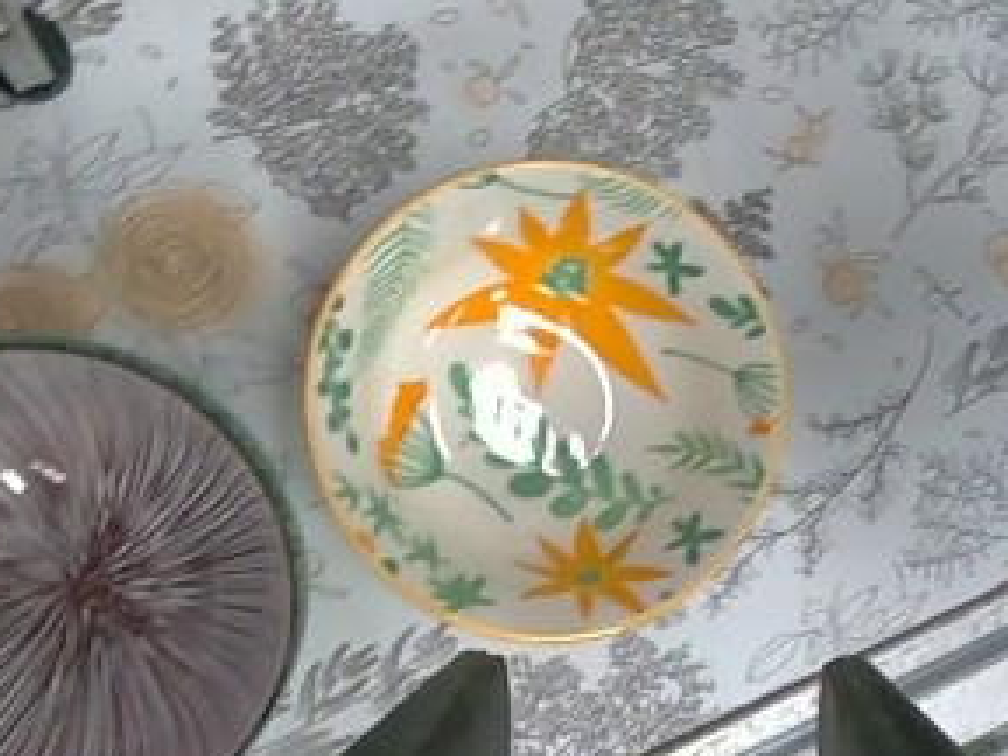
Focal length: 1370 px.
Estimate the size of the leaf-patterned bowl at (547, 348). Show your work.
Real size ≈ 12.2 cm
Opposite edges: (306, 400), (785, 400)
Size in the image = 785 - 306 = 479 px
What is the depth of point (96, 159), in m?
0.36
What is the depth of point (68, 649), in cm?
34.3
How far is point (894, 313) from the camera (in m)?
0.42
